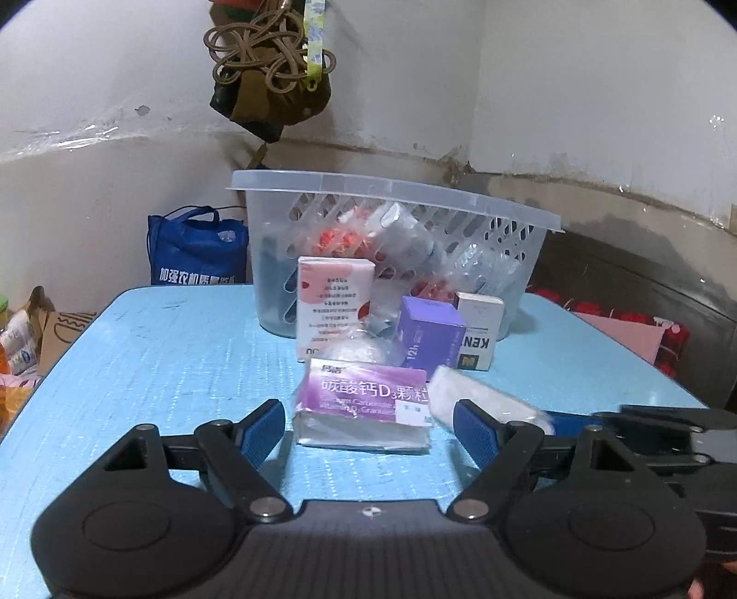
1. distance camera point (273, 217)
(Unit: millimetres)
229
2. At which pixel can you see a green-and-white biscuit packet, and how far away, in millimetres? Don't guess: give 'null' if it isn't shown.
null
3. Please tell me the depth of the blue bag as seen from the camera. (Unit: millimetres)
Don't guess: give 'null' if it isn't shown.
719
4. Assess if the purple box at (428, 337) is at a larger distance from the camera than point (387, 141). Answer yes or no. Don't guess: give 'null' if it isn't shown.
No
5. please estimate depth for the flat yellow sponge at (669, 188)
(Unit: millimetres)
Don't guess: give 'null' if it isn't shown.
null
